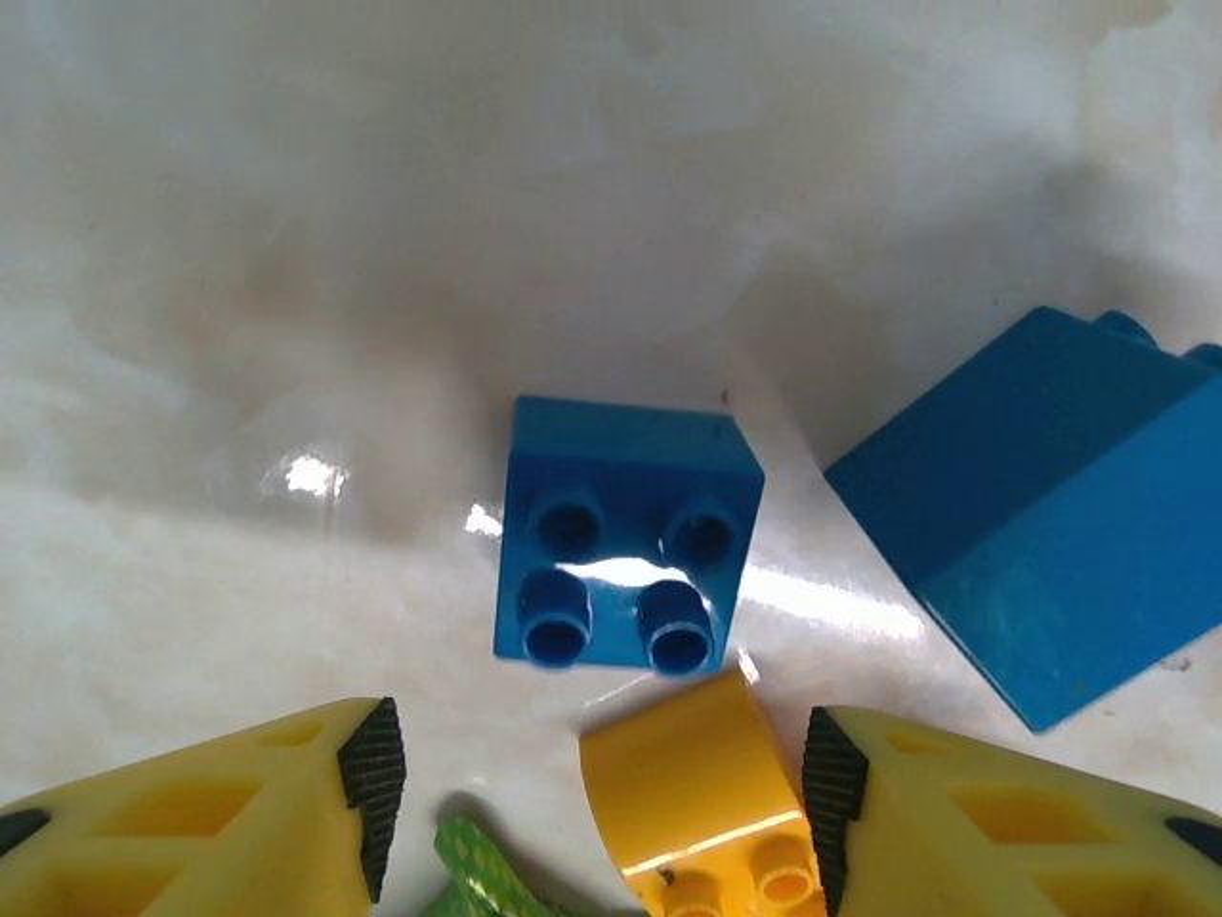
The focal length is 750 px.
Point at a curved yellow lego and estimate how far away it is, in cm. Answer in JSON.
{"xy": [697, 793], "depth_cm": 12.0}
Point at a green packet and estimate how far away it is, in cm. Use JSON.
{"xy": [478, 879], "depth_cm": 13.3}
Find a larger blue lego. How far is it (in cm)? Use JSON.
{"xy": [1041, 507], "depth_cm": 8.2}
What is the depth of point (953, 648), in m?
0.129
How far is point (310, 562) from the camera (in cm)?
11.6
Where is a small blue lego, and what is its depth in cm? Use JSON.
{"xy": [621, 554], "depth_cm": 9.4}
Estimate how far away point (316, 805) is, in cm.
6.8
